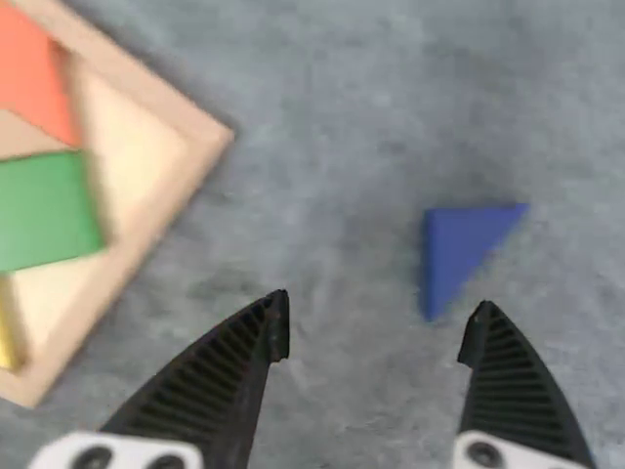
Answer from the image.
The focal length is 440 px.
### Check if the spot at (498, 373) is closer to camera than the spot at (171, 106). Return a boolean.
True

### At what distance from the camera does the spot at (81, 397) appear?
16.8cm.

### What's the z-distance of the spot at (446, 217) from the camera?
18.8cm.

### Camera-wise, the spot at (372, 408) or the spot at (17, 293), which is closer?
The spot at (17, 293).

